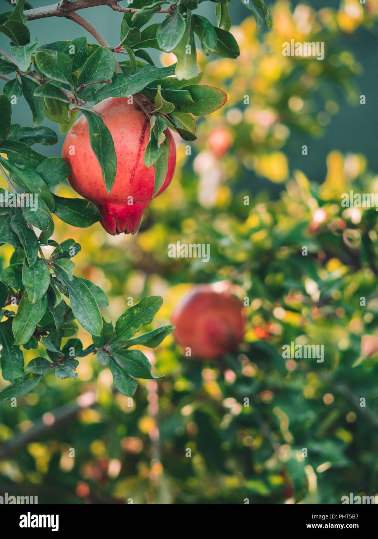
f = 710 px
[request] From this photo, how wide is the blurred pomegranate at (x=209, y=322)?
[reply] 8.8 centimeters
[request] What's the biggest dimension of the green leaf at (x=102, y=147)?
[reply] 5.5 centimeters
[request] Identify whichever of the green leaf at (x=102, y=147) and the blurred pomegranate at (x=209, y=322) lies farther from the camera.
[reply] the blurred pomegranate
